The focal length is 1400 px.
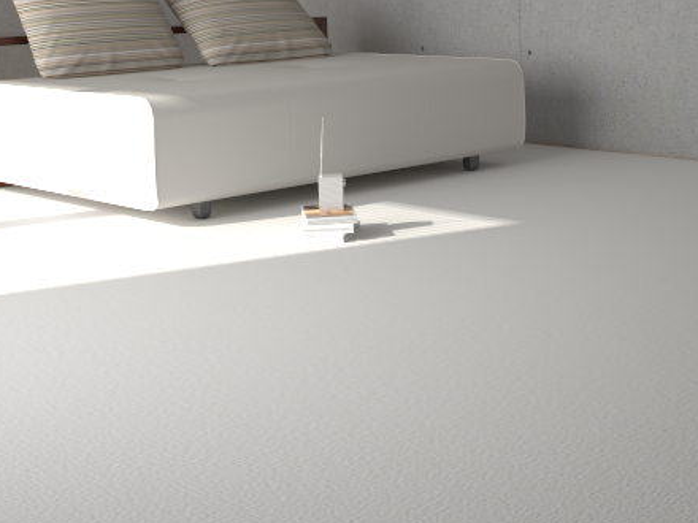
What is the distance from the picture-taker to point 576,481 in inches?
112

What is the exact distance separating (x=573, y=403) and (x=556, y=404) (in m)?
0.04

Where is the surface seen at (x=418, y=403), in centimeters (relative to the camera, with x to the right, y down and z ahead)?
(16, 32, 335)

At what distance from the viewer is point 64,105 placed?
5936 mm

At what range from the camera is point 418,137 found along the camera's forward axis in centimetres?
639

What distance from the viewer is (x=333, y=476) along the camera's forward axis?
2.93m

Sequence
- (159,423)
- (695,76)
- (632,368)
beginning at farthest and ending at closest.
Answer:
1. (695,76)
2. (632,368)
3. (159,423)

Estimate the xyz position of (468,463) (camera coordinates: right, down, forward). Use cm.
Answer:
(25, 40, 296)

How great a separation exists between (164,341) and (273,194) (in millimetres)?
2414

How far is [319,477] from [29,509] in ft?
1.83

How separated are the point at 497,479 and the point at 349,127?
3413mm

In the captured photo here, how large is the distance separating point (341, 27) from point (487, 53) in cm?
128

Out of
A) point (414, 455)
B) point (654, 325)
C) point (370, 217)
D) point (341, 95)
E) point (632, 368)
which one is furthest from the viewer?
point (341, 95)

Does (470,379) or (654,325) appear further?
(654,325)

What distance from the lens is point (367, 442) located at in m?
3.11

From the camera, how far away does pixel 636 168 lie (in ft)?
21.8

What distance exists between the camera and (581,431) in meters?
3.10

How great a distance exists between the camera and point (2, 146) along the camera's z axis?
6.39 metres

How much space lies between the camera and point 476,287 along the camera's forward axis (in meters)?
4.43

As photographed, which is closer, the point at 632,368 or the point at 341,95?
the point at 632,368

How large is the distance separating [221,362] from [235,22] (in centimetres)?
370

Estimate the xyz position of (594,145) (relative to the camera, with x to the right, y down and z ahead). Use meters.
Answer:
(1.29, -0.60, 7.34)

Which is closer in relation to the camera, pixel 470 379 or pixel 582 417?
pixel 582 417
